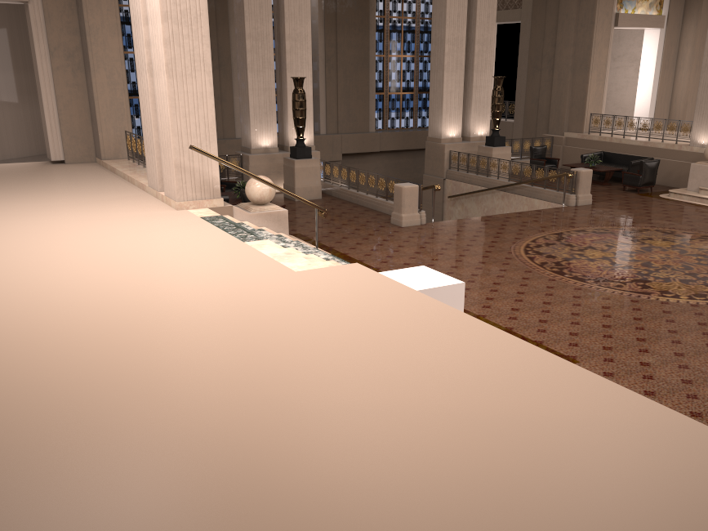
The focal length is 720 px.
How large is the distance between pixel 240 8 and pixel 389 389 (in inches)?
585

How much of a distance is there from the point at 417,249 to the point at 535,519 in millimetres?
9533

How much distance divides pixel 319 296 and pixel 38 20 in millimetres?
11869

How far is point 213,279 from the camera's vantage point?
7.55 m

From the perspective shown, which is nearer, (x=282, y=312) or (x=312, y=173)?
(x=282, y=312)

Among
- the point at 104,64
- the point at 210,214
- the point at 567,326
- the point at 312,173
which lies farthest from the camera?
the point at 312,173

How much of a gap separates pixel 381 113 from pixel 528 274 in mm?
18128

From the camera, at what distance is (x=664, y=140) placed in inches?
809

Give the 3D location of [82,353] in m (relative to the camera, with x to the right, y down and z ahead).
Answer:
(-2.10, 0.68, 5.59)

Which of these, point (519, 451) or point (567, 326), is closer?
point (519, 451)

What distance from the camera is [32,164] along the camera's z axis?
1631 centimetres

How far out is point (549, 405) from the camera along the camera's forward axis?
4.66 metres

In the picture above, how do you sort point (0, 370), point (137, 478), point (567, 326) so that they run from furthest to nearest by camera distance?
point (567, 326)
point (0, 370)
point (137, 478)

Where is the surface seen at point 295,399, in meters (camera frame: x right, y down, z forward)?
(-0.39, 0.90, 4.78)

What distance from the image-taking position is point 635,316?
9311 mm

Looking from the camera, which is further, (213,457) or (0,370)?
(0,370)

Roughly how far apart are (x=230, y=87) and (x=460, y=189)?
903 cm

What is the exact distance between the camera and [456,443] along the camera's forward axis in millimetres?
4181

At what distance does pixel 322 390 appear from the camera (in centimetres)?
491

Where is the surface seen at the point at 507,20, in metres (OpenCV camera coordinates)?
(5.25, -8.32, 25.31)

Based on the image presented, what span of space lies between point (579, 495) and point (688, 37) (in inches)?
972

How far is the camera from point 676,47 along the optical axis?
2480 centimetres

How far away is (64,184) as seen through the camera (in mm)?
13658
